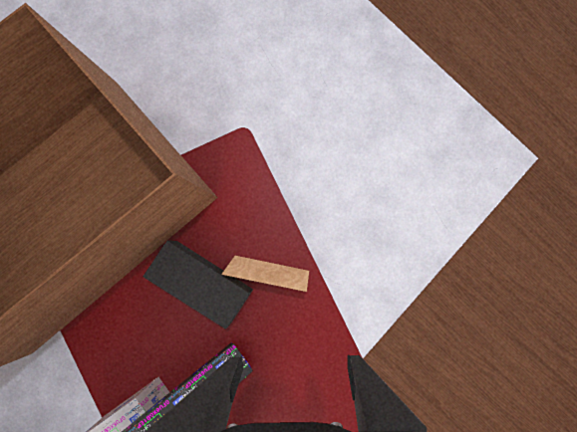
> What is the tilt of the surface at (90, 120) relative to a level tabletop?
0°
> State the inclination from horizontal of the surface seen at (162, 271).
0°
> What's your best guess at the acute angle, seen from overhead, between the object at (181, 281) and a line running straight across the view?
33°
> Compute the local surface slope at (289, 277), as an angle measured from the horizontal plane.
67°
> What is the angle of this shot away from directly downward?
6°
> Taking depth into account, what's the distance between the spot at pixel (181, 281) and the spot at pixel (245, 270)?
3.7 in
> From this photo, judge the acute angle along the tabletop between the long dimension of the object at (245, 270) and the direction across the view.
12°
